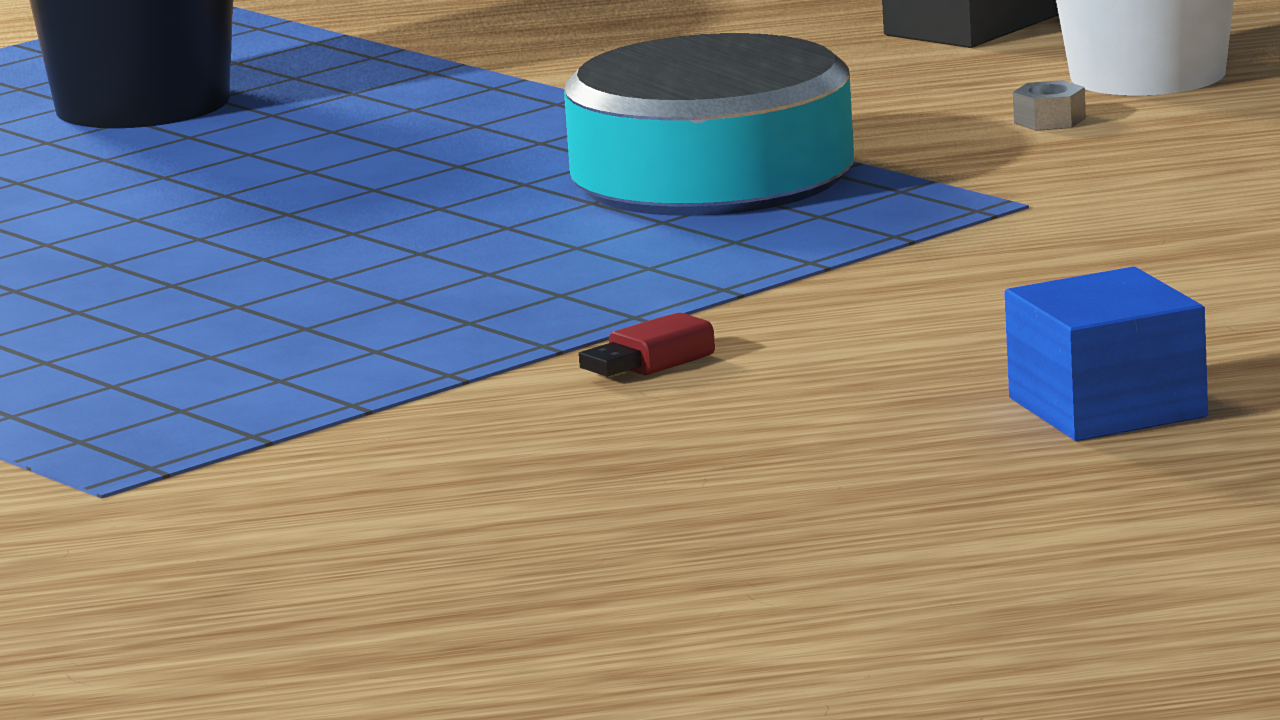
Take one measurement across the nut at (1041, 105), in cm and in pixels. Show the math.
Real size ≈ 2.2 cm
Edge pixels: (1013, 108), (1084, 102)
Size in pixels = sqrt((1084 - 1013)^2 + (108 - 102)^2) = 71 px
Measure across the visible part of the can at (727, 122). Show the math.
Real size ≈ 8.4 cm
Edge pixels: (567, 132), (851, 116)
Size in pixels = sqrt((851 - 567)^2 + (132 - 116)^2) = 284 px
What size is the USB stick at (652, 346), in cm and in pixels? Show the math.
Real size ≈ 3.8 cm
Edge pixels: (581, 368), (712, 328)
Size in pixels = sqrt((712 - 581)^2 + (368 - 328)^2) = 137 px
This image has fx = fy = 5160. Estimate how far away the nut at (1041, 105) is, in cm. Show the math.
Distance from the camera = focal length * real size / size in pixels = 5160 * 2.2 / 71 = 159.9 cm
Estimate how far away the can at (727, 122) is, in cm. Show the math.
Distance from the camera = focal length * real size / size in pixels = 5160 * 8.4 / 284 = 152.6 cm
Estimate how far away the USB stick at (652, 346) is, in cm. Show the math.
Distance from the camera = focal length * real size / size in pixels = 5160 * 3.8 / 137 = 143.1 cm
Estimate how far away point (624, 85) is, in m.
1.518
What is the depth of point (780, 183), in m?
1.506
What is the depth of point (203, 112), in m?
1.653
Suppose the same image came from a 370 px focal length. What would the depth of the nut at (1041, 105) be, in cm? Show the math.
Distance from the camera = focal length * real size / size in pixels = 370 * 2.2 / 71 = 11.5 cm
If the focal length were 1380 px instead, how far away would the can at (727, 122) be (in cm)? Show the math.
Distance from the camera = focal length * real size / size in pixels = 1380 * 8.4 / 284 = 40.8 cm
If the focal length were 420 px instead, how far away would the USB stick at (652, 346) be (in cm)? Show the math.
Distance from the camera = focal length * real size / size in pixels = 420 * 3.8 / 137 = 11.6 cm
